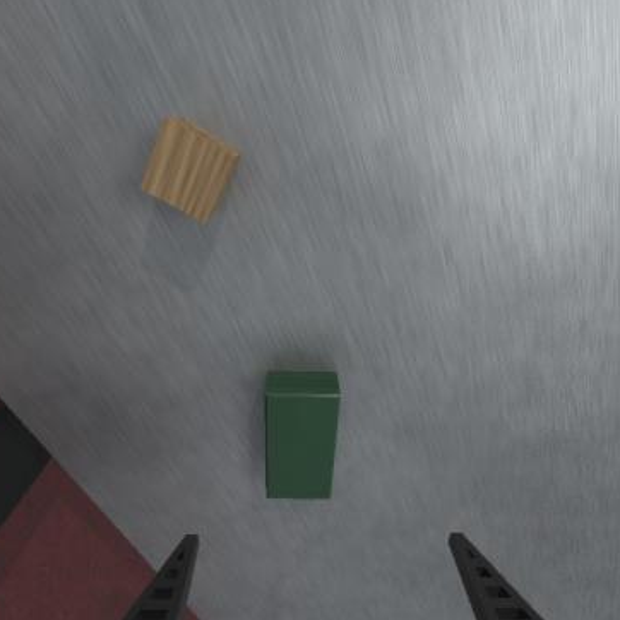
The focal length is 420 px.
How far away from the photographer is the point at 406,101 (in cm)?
18.6

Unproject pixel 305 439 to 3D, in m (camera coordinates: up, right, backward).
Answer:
(-0.073, -0.003, -0.220)

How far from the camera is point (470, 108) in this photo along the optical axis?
0.188m

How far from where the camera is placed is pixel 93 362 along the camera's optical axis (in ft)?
0.737

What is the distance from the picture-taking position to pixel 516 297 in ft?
0.721

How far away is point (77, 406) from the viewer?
235 millimetres

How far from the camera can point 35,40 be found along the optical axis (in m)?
0.172

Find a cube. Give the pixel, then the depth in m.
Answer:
(189, 168), 0.165 m

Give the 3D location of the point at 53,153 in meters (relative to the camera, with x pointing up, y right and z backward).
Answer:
(0.066, -0.112, -0.186)

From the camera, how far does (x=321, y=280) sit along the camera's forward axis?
0.212m

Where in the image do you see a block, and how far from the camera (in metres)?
(300, 434), 0.218 metres

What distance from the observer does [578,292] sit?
0.722ft
